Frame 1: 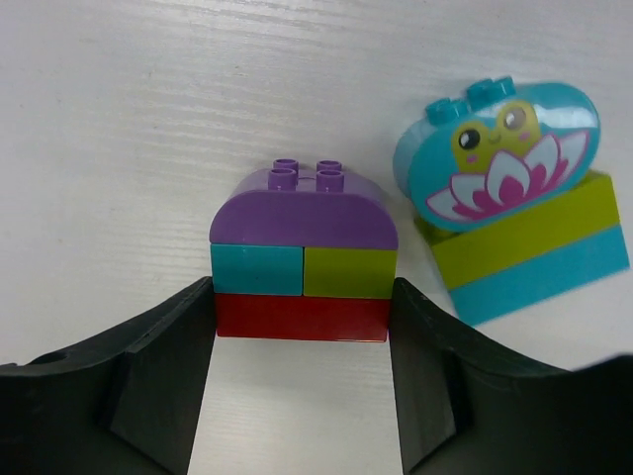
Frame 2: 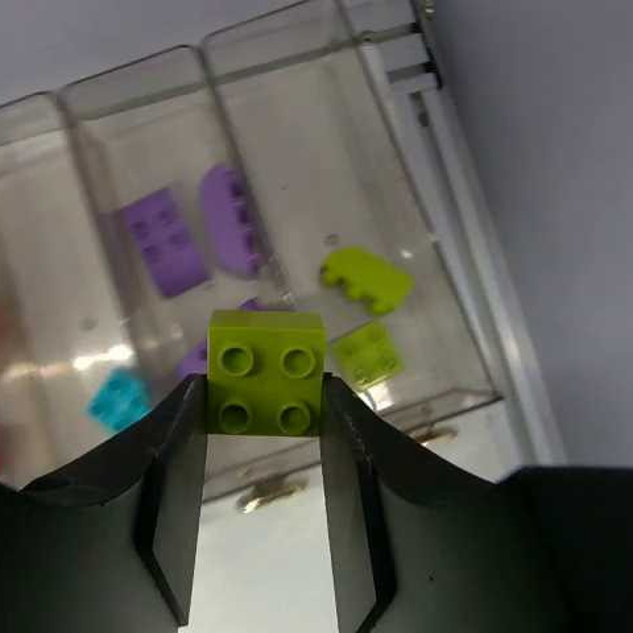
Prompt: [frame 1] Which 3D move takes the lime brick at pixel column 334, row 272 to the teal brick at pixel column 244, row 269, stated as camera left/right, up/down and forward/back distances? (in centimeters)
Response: left by 3.1cm, then up by 0.1cm, then forward by 0.1cm

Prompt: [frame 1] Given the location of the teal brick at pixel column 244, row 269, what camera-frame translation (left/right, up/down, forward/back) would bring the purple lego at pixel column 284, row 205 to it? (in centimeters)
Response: left by 1.4cm, then down by 2.1cm, then forward by 0.9cm

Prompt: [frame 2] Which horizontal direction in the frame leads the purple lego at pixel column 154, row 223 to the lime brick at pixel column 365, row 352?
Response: right

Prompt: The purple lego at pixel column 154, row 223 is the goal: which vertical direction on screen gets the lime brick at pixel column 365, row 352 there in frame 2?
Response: up

